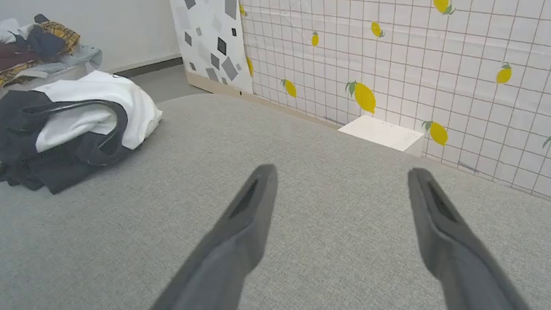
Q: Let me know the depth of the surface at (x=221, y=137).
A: It's roughly 48.6 cm from the lens.
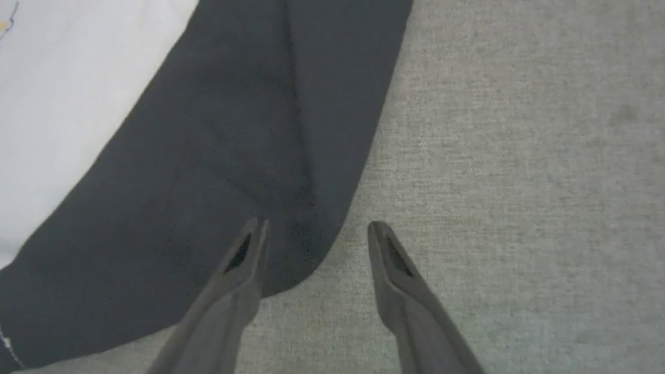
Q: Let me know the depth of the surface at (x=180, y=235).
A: It's roughly 13.9 cm from the lens.
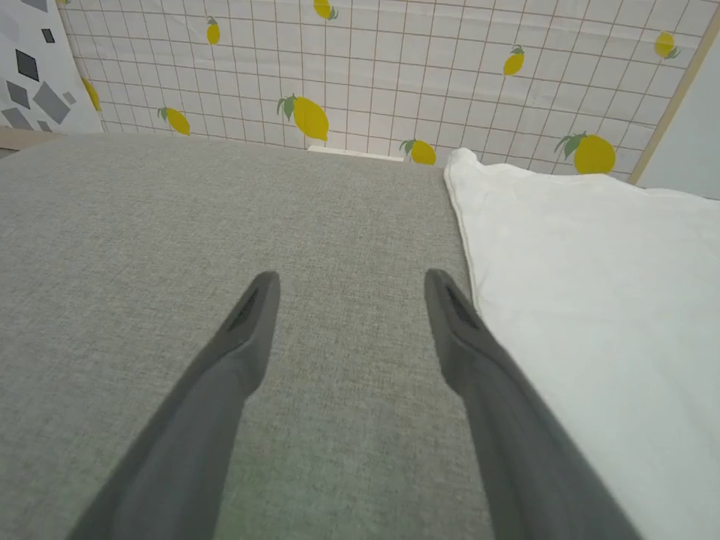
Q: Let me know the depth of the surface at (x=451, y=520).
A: It's roughly 10.8 cm from the lens.
